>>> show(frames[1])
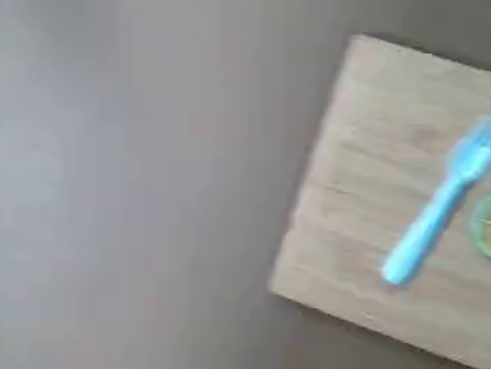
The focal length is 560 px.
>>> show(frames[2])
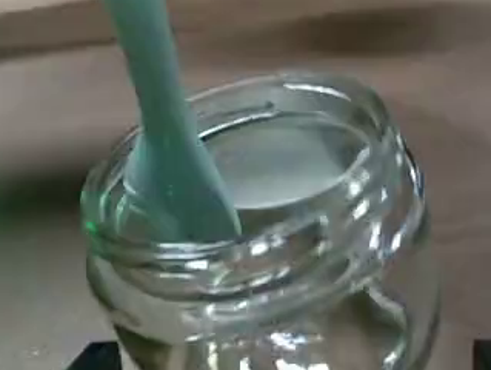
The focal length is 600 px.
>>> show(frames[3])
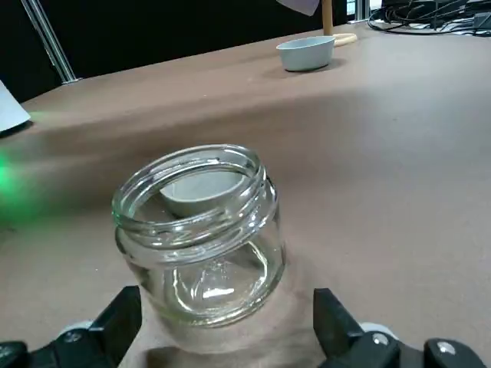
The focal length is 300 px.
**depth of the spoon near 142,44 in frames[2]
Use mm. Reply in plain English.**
Looks like 126 millimeters.

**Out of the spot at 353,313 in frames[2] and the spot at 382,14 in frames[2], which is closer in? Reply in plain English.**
The spot at 353,313 in frames[2] is nearer the lens.

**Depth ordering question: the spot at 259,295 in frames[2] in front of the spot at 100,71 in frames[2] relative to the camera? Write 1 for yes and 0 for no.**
1

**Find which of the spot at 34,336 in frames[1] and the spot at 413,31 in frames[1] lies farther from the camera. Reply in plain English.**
the spot at 34,336 in frames[1]

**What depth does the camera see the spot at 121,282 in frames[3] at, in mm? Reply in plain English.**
About 194 millimeters from the camera.

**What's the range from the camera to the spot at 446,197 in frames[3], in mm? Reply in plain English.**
It's about 205 millimeters away.

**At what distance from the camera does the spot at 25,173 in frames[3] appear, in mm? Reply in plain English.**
Roughly 398 millimeters.

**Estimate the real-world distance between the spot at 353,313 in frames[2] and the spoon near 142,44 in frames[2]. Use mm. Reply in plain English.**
Just about 87 millimeters.

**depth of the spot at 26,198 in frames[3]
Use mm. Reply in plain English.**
329 millimeters from the camera.

